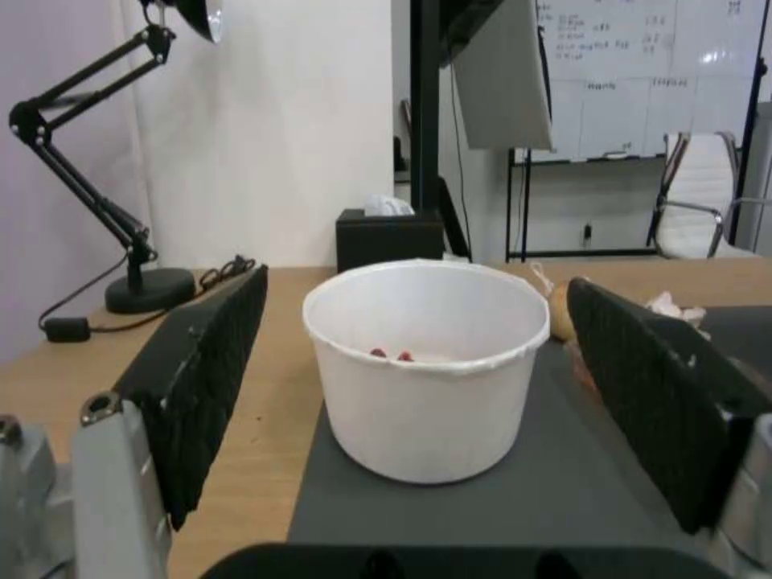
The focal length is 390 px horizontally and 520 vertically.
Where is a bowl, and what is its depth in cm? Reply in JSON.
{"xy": [427, 365], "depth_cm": 26.4}
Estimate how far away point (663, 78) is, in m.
2.66
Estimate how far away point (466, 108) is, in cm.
194.9
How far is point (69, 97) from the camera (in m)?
0.61
